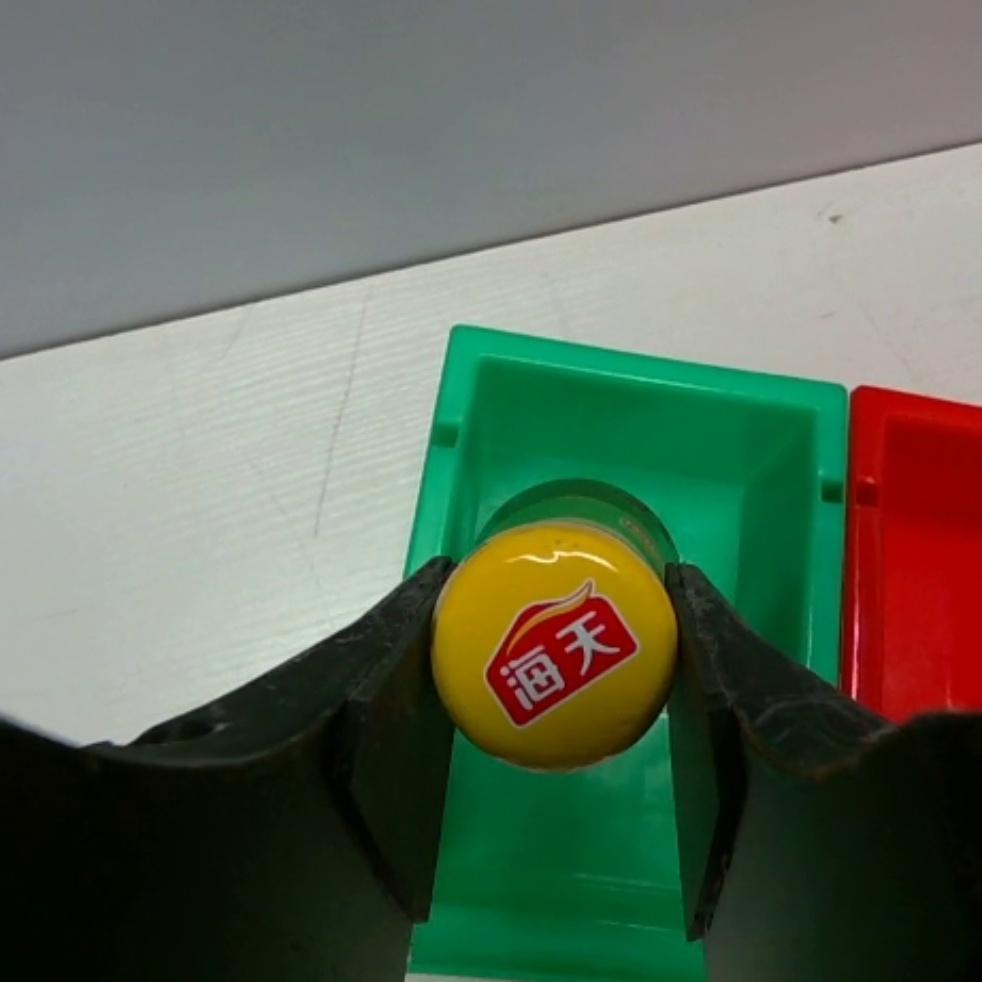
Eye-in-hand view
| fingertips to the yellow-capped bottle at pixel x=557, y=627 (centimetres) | 4.3 |
